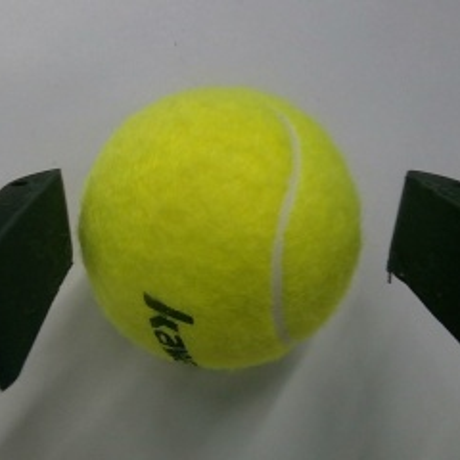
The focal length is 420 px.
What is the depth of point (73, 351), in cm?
11.6
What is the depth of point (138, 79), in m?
0.161
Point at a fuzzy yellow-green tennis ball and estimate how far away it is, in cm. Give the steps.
Pixel: (221, 229)
Edges: (79, 228), (361, 228)
Span in pixels = 361 - 79 = 282 px
True span: about 5.2 cm
Depth = focal length * true span / span in pixels = 420 * 5.2 / 282 = 7.7 cm
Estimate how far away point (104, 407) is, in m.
0.112
